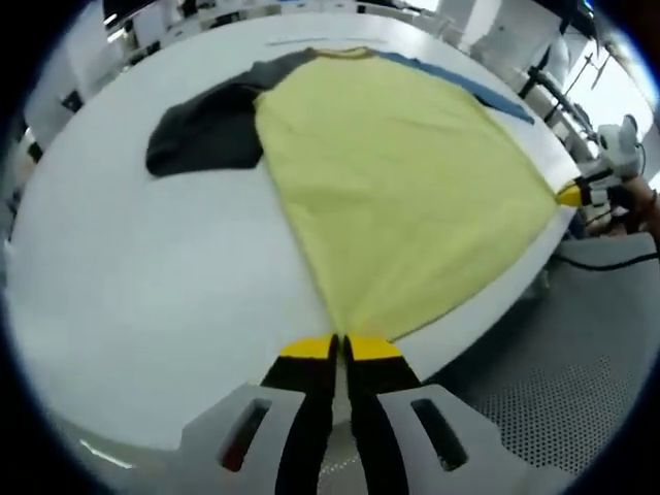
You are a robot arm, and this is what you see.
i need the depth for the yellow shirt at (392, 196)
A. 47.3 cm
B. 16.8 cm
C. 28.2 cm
B

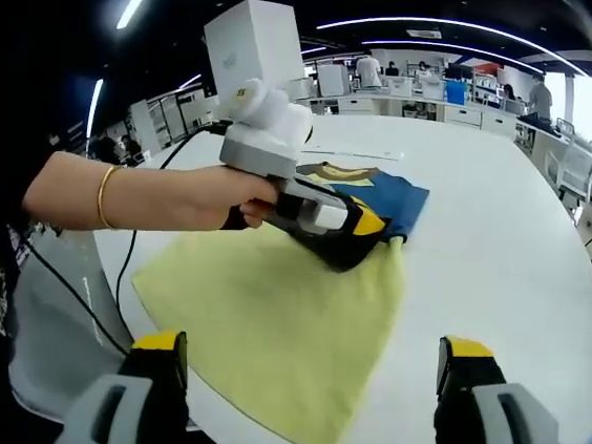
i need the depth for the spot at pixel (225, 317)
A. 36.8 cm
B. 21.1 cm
B

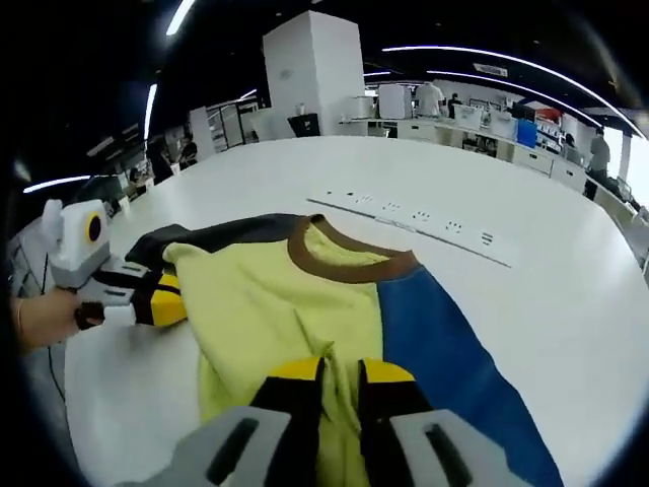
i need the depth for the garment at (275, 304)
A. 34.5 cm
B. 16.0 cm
B

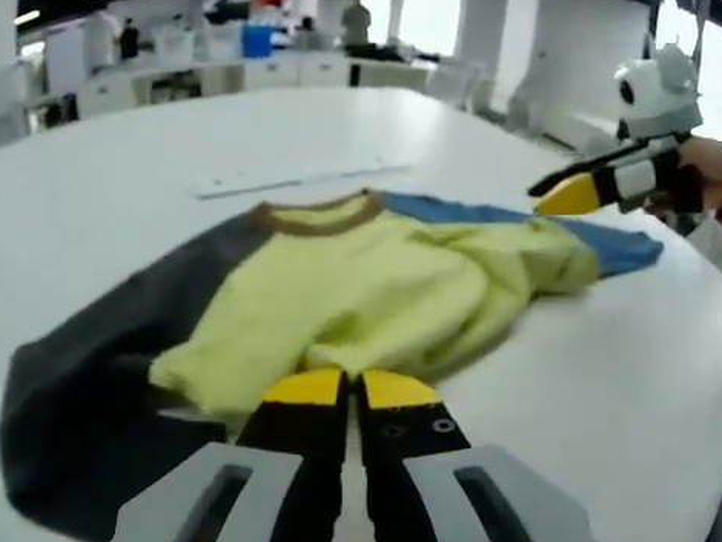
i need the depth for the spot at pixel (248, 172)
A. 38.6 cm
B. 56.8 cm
A

